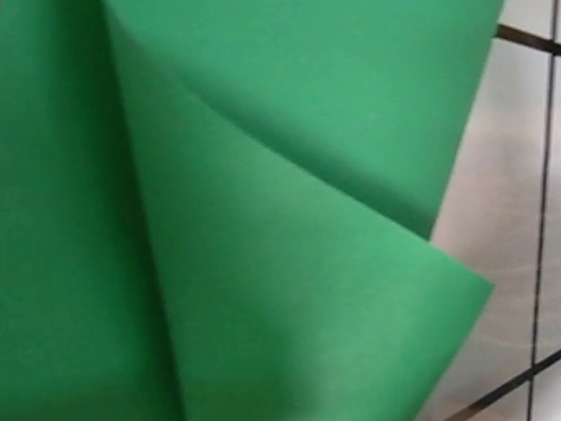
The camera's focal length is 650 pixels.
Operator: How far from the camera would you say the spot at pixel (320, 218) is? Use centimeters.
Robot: It's 9.0 centimeters away.
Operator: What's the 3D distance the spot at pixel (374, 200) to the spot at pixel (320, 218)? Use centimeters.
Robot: 4.1 centimeters or so.
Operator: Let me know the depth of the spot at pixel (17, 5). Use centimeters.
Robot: Roughly 8.0 centimeters from the viewpoint.
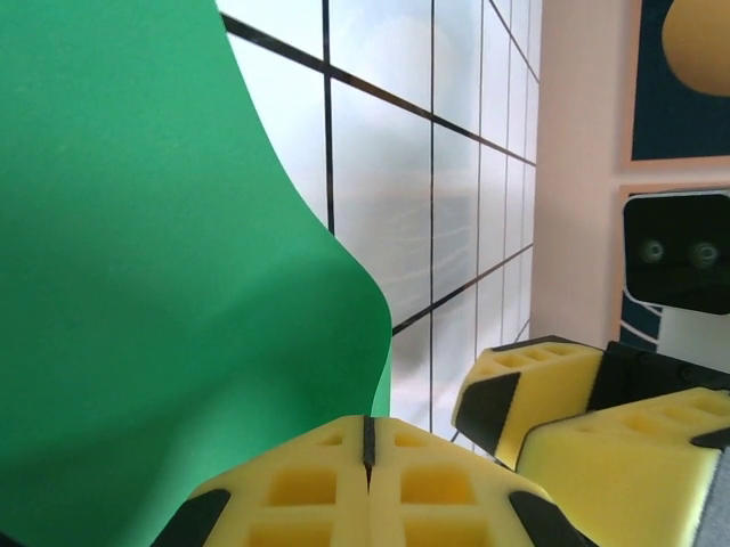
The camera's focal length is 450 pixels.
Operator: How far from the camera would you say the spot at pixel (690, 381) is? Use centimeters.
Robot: It's 15.4 centimeters away.
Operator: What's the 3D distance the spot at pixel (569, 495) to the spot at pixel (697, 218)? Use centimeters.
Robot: 10.8 centimeters or so.
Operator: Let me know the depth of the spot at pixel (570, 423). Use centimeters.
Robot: Roughly 11.3 centimeters from the viewpoint.
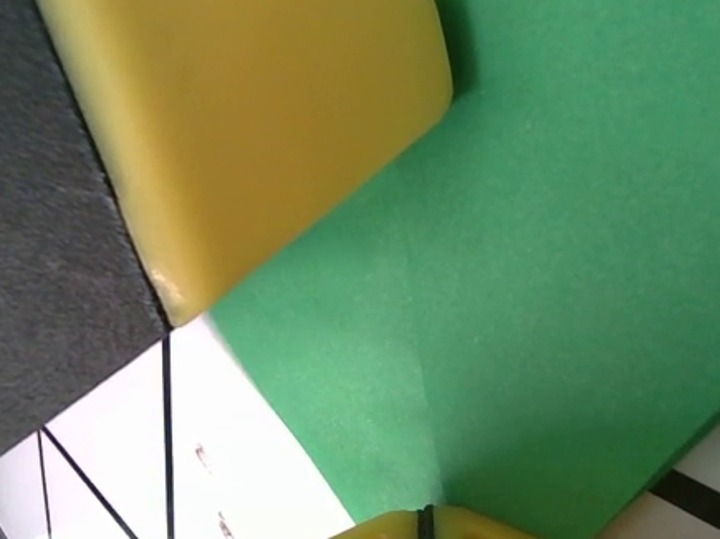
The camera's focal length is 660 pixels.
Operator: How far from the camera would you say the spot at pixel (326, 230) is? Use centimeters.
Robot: It's 10.2 centimeters away.
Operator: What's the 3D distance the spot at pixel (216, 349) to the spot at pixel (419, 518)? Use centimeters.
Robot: 6.5 centimeters or so.
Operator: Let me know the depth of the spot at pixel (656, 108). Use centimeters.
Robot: Roughly 6.1 centimeters from the viewpoint.
